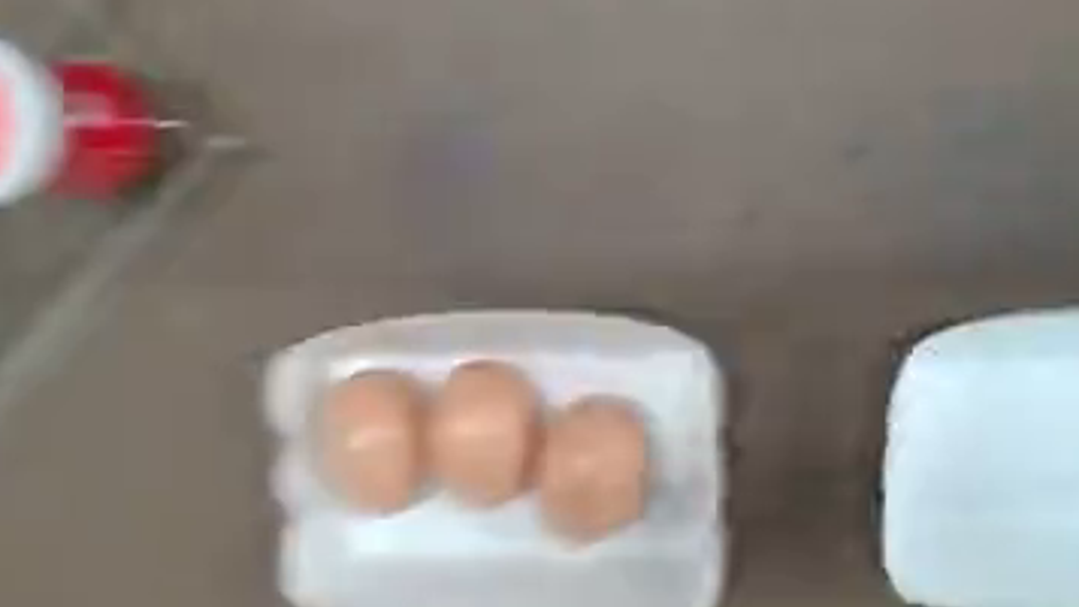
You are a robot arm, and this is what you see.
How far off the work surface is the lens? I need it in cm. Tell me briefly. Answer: The camera is at 46.2 centimeters.
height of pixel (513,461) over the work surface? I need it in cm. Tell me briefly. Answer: It's 3.1 centimeters up.
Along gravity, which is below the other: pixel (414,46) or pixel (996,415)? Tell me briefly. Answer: It's pixel (414,46).
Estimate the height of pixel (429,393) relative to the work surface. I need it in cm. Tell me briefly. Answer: Its height is 1.6 centimeters.
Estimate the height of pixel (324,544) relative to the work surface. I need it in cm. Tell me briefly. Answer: It's 1.7 centimeters up.
